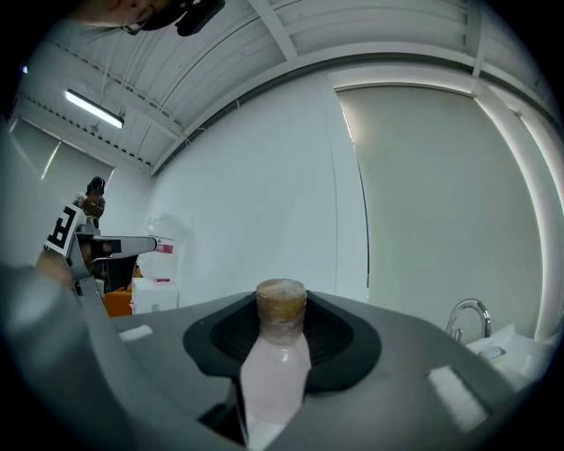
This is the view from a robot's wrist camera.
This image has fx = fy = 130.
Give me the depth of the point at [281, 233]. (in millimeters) 520 mm
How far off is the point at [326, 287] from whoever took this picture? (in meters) 0.40 m
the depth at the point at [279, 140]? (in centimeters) 69 cm
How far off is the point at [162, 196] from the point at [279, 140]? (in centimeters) 188 cm
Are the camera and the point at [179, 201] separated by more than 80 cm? yes
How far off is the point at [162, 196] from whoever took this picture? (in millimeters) 1494 mm
